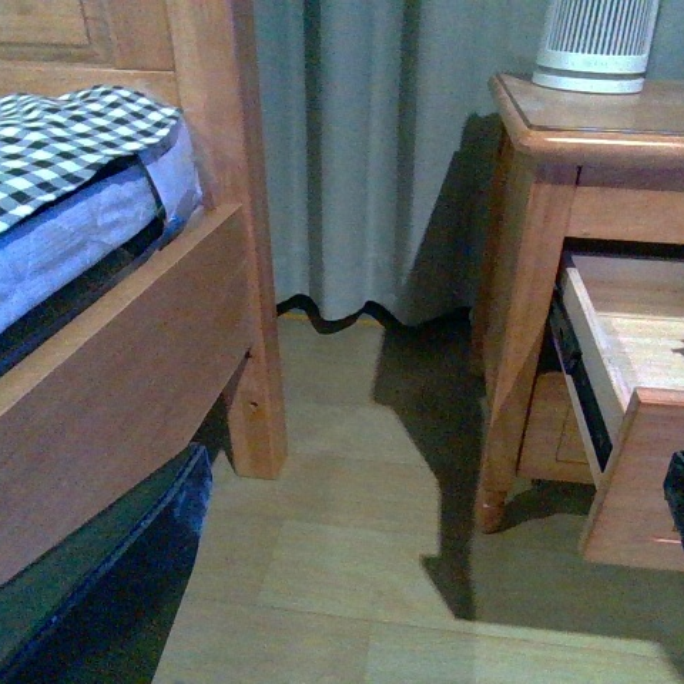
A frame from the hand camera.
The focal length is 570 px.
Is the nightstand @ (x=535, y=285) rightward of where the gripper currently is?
yes

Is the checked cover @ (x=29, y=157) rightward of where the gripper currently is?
no

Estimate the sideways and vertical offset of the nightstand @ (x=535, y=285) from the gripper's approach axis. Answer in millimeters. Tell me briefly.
Shift 128mm to the right and 137mm down.

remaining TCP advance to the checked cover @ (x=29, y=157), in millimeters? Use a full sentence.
The approach depth from the fingertips to the checked cover @ (x=29, y=157) is about 293mm.

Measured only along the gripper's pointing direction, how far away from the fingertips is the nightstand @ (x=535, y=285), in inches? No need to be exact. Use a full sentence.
Projected onto the approach axis, the distance from the fingertips to the nightstand @ (x=535, y=285) comes to 16in.

